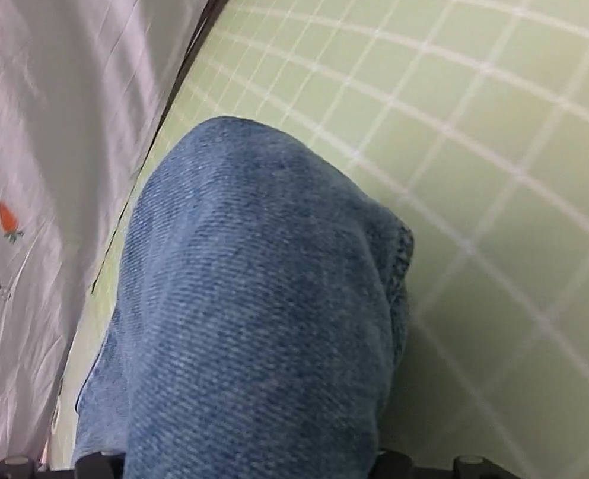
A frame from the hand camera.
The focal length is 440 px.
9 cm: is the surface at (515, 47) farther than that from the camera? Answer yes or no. Yes.
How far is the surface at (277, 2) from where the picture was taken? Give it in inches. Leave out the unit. 16.5
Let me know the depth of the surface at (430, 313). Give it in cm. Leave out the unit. 20.3
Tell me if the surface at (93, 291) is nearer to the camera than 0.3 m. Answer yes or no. No.
